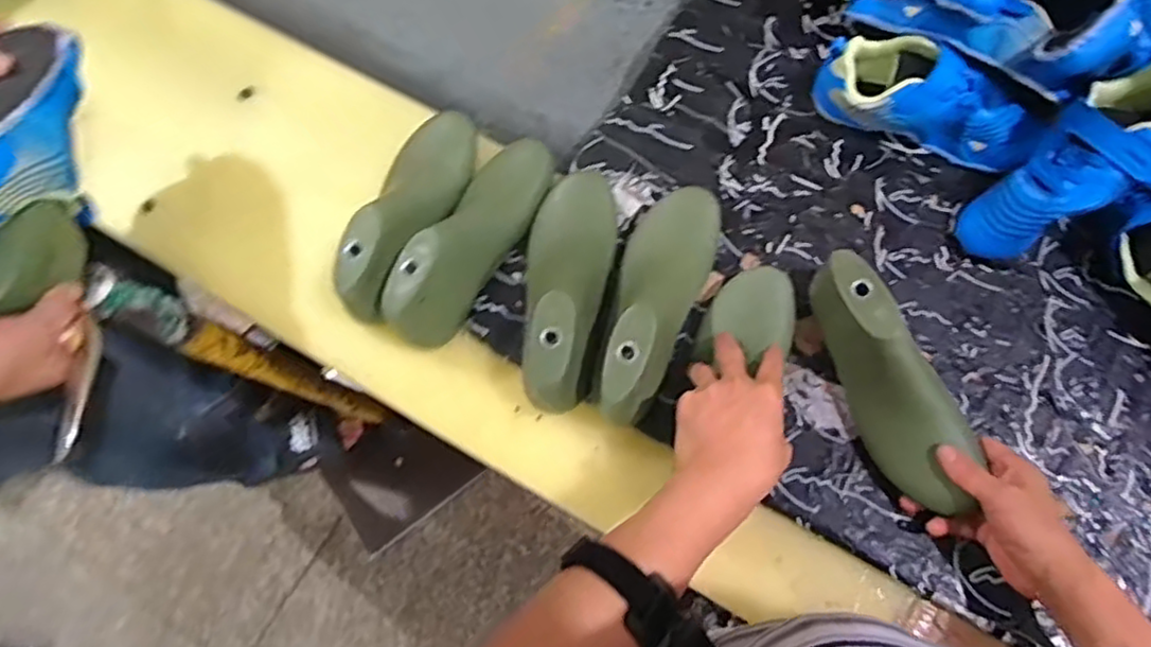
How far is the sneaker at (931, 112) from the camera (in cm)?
65.8
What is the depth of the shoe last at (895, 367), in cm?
56.6
